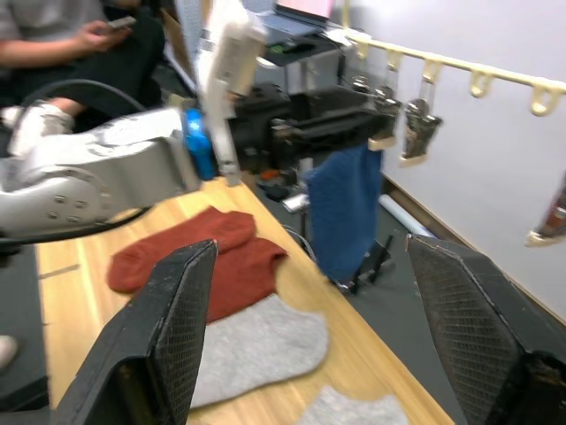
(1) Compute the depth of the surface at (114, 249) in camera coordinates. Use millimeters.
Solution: It's 442 millimeters away.
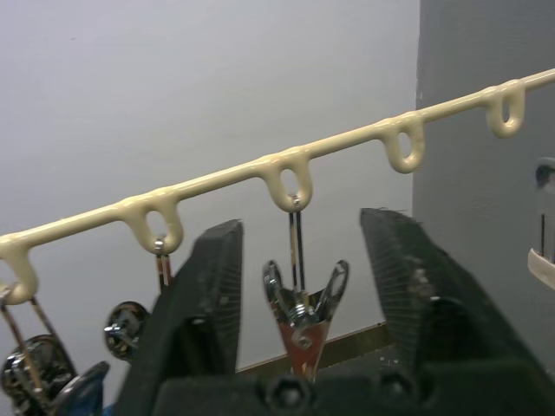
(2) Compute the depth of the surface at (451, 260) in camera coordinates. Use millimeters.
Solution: It's 73 millimeters away.
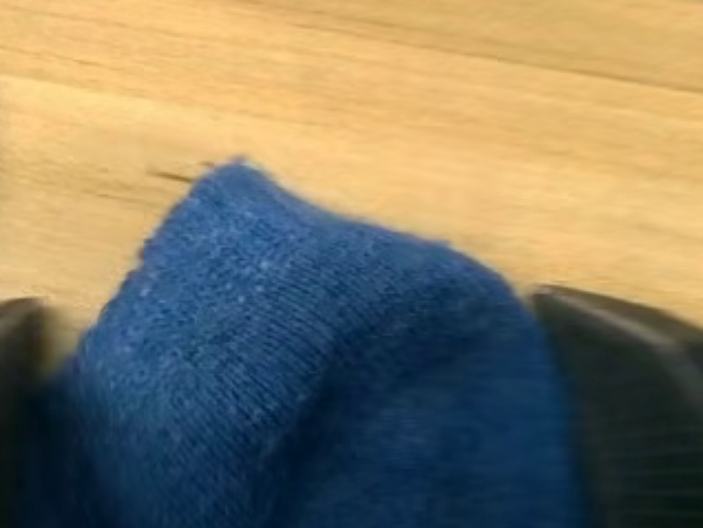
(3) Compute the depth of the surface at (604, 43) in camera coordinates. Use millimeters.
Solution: It's 120 millimeters away.
